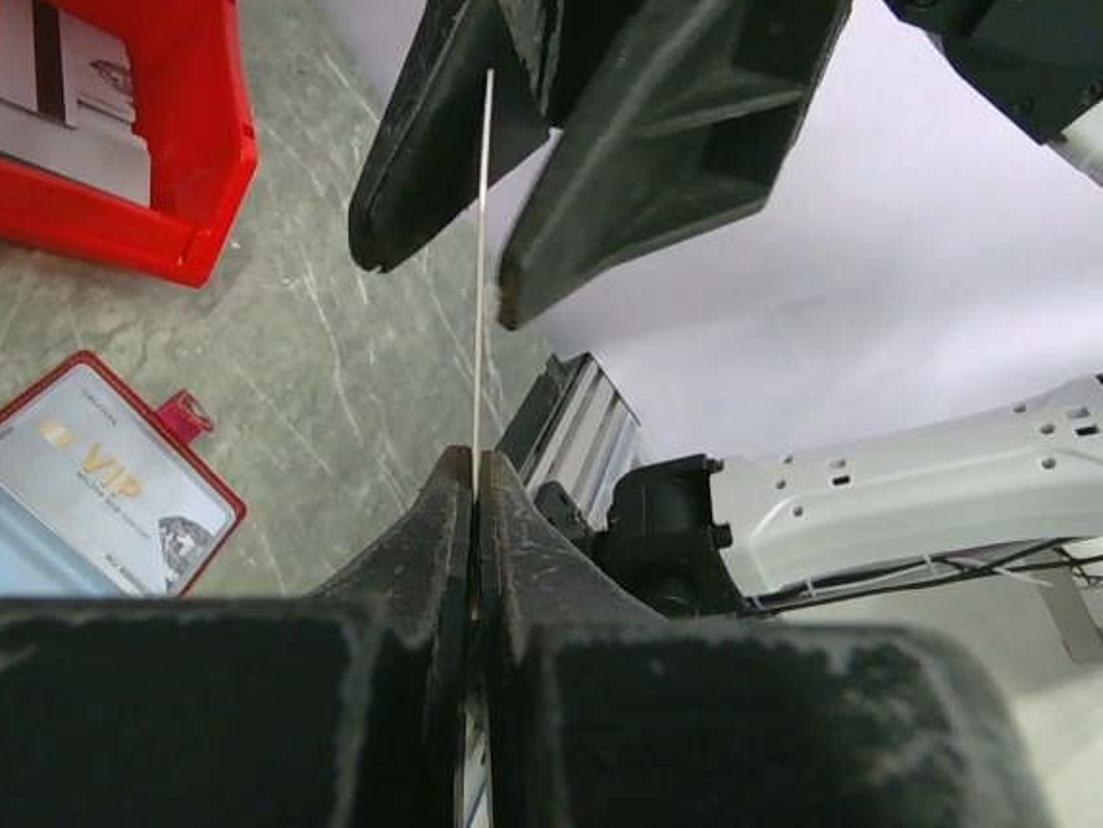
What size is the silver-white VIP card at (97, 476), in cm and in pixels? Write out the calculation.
Actual size ≈ 9.3 cm
Edges: (25, 406), (194, 572)
Apparent size = √((194 - 25)² + (572 - 406)²) = 237 px
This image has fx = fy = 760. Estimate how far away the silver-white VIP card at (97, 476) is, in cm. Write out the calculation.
Depth = focal length × actual size / apparent size = 760 × 9.3 / 237 = 29.8 cm
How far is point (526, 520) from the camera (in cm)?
10.2
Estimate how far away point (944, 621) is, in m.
0.875
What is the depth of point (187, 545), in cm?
31.3
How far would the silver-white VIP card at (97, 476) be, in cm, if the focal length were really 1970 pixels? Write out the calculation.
Depth = focal length × actual size / apparent size = 1970 × 9.3 / 237 = 77.3 cm
